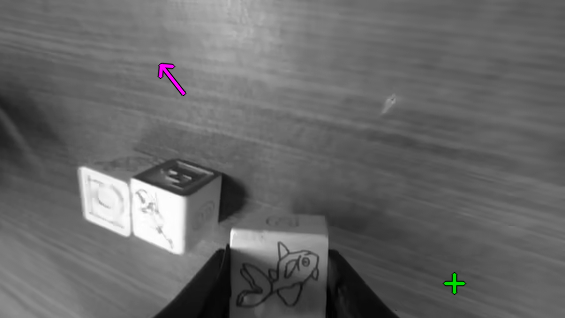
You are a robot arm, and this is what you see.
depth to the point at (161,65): 5.3 inches
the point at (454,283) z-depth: 4.6 inches
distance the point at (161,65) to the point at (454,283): 6.3 inches
